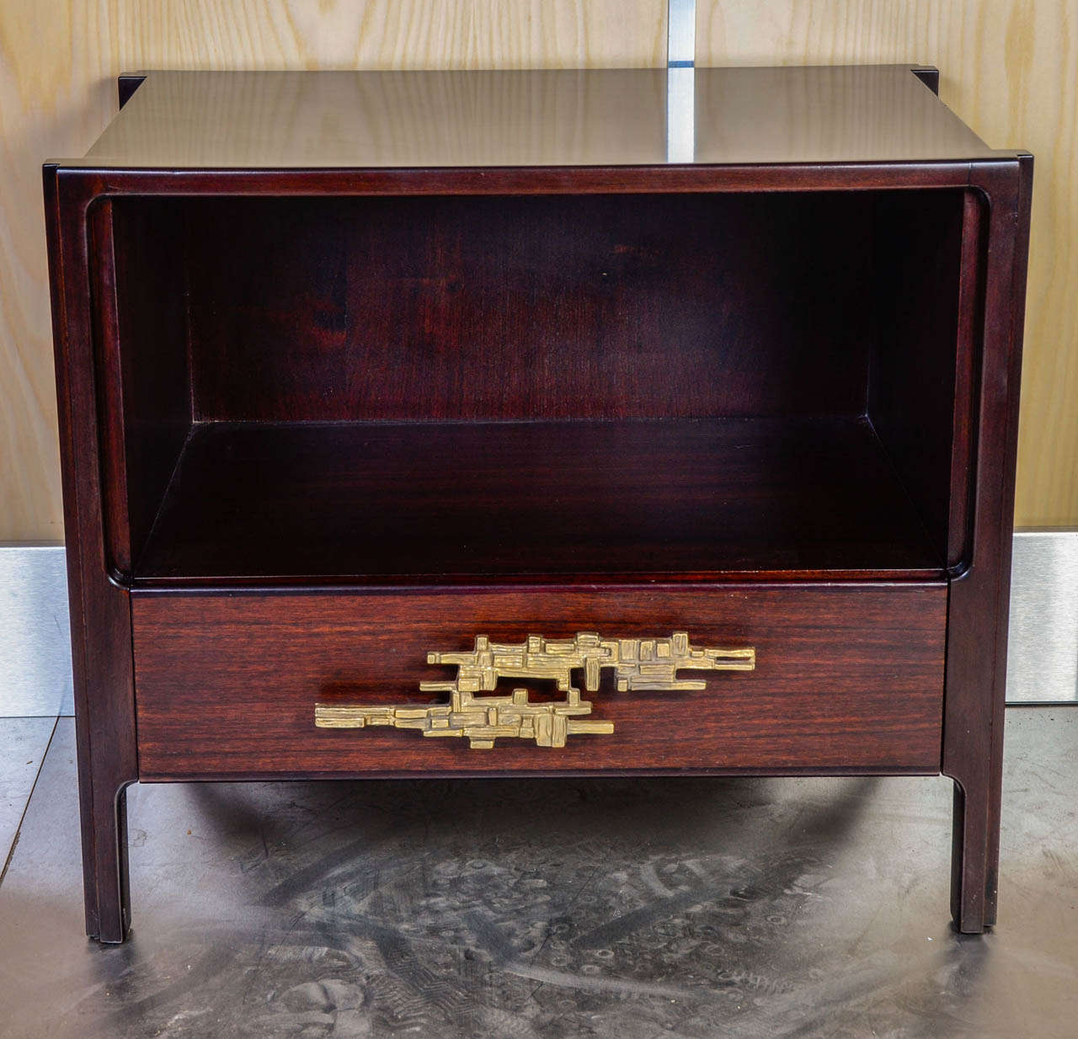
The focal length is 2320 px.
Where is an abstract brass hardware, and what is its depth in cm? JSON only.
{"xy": [538, 664], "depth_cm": 136.4}
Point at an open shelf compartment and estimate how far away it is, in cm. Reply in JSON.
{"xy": [536, 384], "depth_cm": 164.6}
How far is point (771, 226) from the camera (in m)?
1.625
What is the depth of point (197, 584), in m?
1.370
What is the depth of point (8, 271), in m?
1.667
